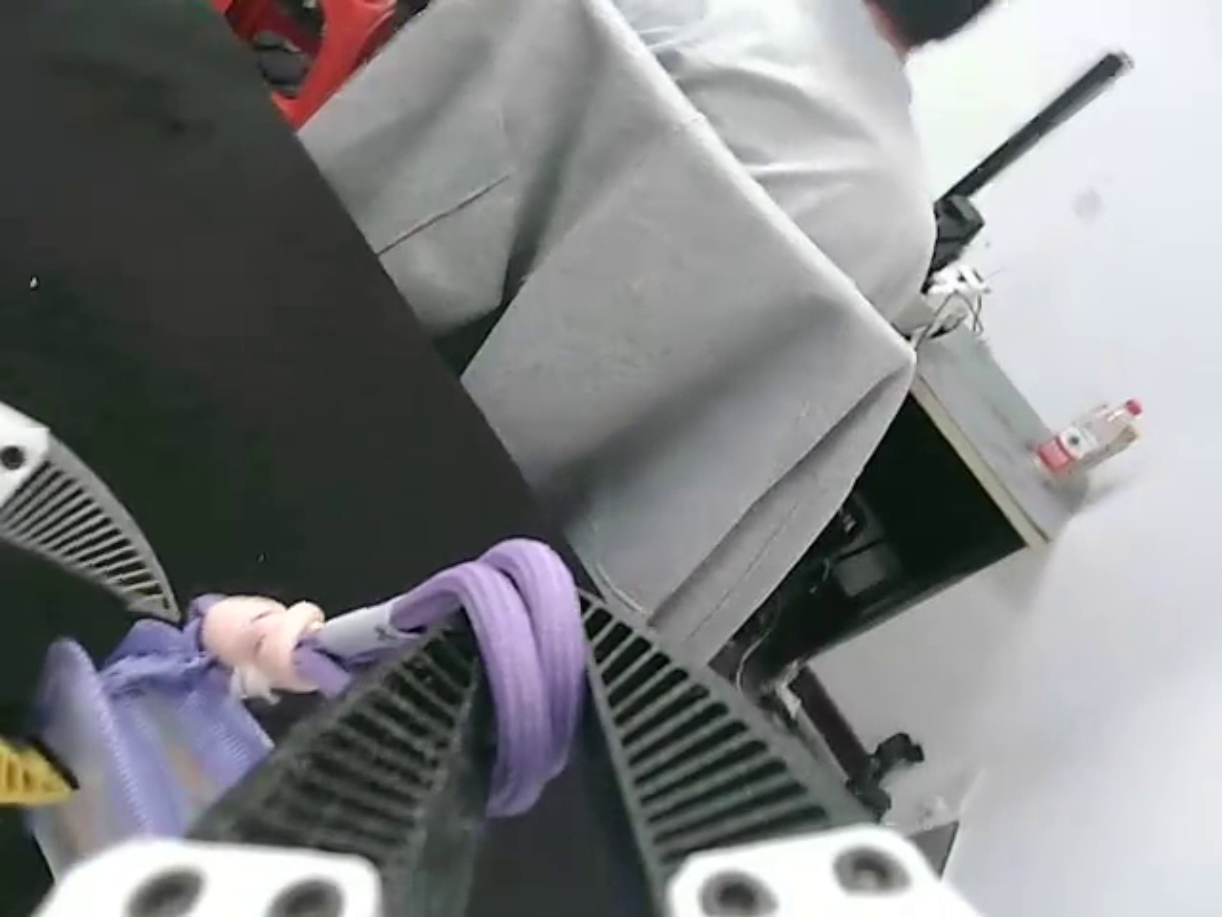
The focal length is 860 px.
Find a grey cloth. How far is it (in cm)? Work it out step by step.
Pixel: (684, 377)
Endpoints: (390, 45), (815, 536)
Apparent span = sqrt((815 - 390)^2 + (536 - 45)^2) = 649 px
Real span ≈ 56.4 cm
Depth = focal length * real span / apparent span = 860 * 56.4 / 649 = 74.7 cm
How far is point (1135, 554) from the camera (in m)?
1.652
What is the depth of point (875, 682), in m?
1.914
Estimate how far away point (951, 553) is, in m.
1.797
